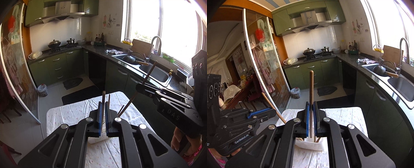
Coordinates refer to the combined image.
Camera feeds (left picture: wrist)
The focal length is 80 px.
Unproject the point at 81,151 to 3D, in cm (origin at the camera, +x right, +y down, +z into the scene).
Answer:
(-1.6, 4.8, 4.1)

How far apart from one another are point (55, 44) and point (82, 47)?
629mm

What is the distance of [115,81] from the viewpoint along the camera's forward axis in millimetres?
1046

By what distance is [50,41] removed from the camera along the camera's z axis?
1.485 metres

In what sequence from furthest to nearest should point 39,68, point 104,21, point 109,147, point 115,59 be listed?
point 104,21 > point 39,68 > point 115,59 > point 109,147

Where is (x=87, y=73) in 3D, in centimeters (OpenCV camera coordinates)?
(-36.4, -26.4, 187.2)

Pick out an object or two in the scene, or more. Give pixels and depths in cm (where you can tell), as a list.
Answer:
- small bin (42, 90): 132.0 cm
- stove (60, 47): 162.7 cm
- sink (152, 72)
- wooden utensil handle (103, 95)
- flowered cloth (67, 112): 44.6 cm

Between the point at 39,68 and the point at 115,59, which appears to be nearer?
the point at 115,59

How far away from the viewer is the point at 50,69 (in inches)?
57.02

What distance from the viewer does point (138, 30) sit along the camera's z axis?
1.080m

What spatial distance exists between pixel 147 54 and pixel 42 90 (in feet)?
6.663

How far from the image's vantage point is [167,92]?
4.83 inches

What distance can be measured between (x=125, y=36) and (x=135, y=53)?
548mm

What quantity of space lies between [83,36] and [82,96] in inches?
66.26

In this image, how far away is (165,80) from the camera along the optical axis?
28.12 inches

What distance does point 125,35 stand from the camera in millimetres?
1338

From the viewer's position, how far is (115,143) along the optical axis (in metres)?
0.313

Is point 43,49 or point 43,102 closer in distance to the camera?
point 43,102
